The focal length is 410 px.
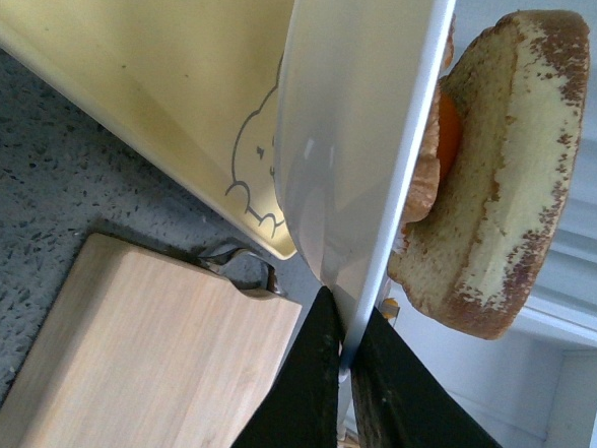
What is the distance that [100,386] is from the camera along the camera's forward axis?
0.131 meters

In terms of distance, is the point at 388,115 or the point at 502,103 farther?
the point at 502,103

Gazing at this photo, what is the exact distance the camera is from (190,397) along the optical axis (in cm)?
19.1

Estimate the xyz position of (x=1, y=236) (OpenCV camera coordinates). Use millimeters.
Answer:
(-76, 3, 103)

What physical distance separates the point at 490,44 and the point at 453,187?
1.67 inches

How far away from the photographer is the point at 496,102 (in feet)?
0.360

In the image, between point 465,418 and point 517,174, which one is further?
point 517,174

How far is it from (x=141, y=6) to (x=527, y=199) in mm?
118

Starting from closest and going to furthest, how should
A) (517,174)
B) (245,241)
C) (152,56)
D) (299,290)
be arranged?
(517,174)
(152,56)
(245,241)
(299,290)

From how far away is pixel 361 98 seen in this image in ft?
0.243

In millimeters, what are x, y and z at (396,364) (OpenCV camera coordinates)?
(17, 25, 71)

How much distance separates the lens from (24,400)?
118mm

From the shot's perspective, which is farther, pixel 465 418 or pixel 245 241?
pixel 245 241

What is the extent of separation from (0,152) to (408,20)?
9.7 cm

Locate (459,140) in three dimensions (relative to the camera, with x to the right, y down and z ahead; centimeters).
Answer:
(4.9, -2.5, 12.3)

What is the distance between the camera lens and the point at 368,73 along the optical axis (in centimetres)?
7.2

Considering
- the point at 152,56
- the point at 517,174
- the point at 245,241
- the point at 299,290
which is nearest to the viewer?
the point at 517,174

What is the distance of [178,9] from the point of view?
0.419 feet

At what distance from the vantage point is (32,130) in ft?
0.337

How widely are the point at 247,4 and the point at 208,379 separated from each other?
0.565 feet

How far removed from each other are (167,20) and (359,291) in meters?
0.104

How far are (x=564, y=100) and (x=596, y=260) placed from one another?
0.847 meters

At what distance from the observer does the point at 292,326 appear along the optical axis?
12.63 inches
